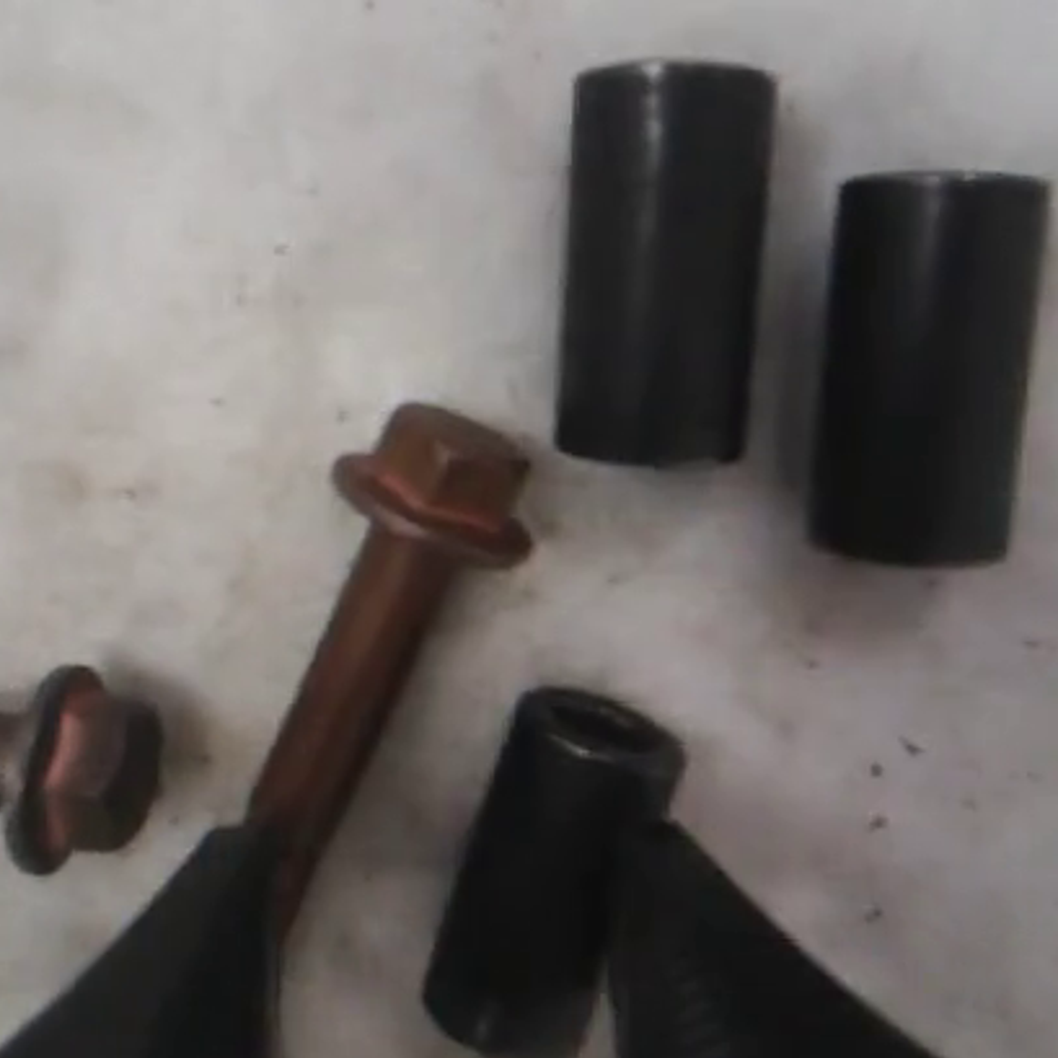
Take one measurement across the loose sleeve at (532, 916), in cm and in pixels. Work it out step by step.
True span ≈ 3.7 cm
Edge pixels: (482, 1053), (612, 701)
Span in the image = √((612 - 482)² + (1053 - 701)²) = 375 px
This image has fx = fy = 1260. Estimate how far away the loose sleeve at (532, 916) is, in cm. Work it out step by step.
Depth = focal length · true span / span in the image = 1260 · 3.7 / 375 = 12.4 cm
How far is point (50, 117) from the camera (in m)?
0.12
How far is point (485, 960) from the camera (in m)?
0.12
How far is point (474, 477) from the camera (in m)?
0.11
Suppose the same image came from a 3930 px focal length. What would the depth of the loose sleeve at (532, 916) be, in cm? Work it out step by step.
Depth = focal length · true span / span in the image = 3930 · 3.7 / 375 = 38.8 cm
